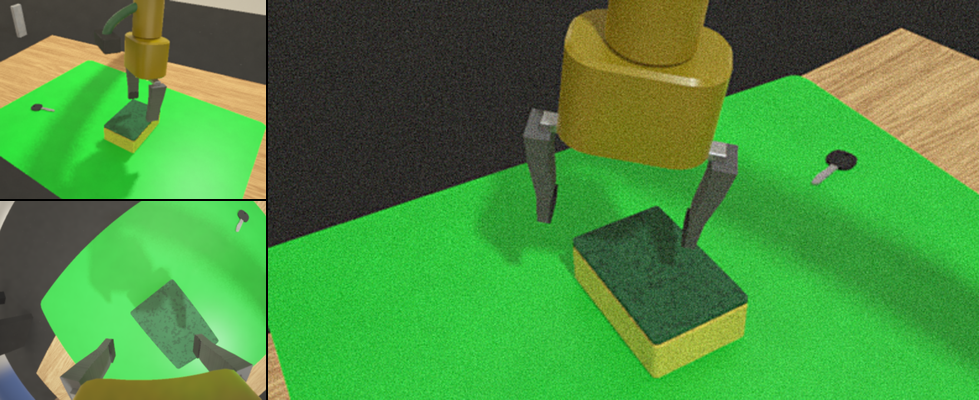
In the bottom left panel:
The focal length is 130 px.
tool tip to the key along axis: 61 millimeters.
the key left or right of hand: Right.
